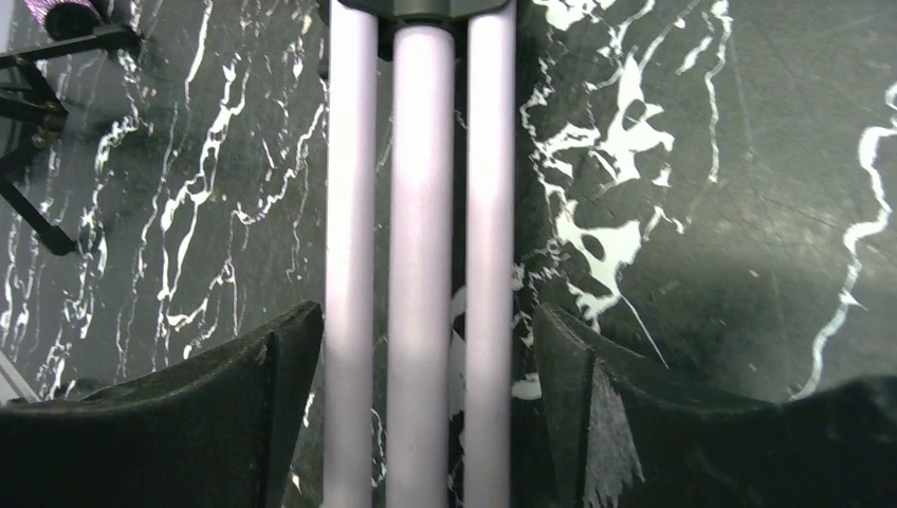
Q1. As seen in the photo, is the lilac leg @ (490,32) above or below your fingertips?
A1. above

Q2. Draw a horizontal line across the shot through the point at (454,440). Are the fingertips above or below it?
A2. above

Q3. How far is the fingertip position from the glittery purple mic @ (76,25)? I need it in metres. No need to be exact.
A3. 0.36 metres

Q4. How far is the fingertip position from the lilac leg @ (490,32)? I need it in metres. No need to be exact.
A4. 0.09 metres

